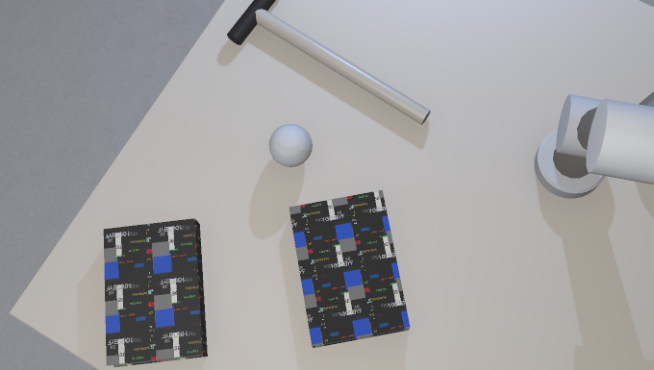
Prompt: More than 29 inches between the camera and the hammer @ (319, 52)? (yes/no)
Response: yes

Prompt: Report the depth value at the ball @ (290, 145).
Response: roughly 45.1 inches

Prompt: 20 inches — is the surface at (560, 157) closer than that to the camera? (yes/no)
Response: no

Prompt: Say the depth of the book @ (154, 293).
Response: roughly 44.3 inches

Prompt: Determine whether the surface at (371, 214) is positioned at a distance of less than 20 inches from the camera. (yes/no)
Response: no

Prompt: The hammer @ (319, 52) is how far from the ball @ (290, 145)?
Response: roughly 6.7 inches

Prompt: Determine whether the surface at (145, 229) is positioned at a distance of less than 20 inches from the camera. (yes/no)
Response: no

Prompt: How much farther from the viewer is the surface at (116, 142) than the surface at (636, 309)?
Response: roughly 43.1 inches

